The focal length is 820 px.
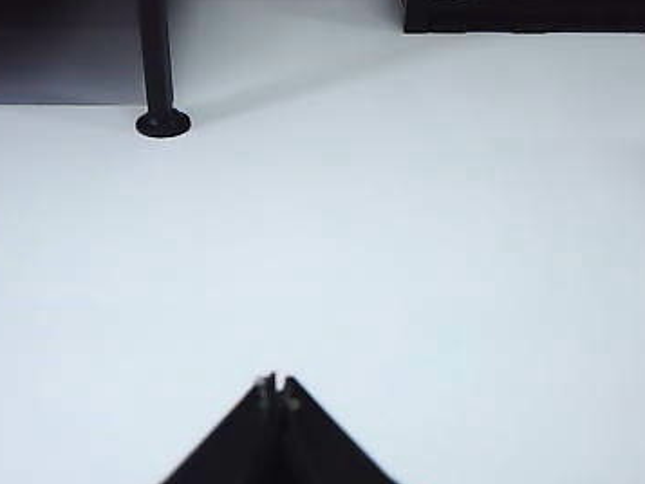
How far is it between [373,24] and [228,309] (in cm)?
31.0

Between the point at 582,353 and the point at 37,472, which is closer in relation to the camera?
the point at 37,472

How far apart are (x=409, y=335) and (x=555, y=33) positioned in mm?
322

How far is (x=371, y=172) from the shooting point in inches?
15.89

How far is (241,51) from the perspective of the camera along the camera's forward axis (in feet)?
1.705

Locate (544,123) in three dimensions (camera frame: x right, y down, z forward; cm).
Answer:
(11.9, -6.4, 44.9)

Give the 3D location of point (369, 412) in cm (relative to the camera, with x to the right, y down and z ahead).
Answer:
(1.6, 5.7, 27.6)

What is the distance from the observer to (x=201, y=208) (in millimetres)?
373

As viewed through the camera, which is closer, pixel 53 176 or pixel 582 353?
pixel 582 353

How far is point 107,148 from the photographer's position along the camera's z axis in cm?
41.6

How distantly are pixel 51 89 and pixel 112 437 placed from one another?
0.891 feet

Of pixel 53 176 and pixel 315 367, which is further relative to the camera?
pixel 53 176

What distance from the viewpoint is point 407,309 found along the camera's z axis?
320 mm

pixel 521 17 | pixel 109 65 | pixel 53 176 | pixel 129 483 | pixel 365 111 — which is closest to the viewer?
pixel 129 483

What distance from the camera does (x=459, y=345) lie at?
30.4 centimetres

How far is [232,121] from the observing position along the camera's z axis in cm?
44.3

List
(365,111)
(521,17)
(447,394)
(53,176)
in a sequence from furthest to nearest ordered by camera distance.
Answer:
1. (521,17)
2. (365,111)
3. (53,176)
4. (447,394)

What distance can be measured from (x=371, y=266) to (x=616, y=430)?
11.4cm

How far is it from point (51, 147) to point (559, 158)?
257mm

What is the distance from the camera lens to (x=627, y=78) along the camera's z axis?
496mm

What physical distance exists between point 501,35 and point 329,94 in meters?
0.146

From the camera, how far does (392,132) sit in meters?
0.436

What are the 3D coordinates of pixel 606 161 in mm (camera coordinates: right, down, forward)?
(140, -40, 417)
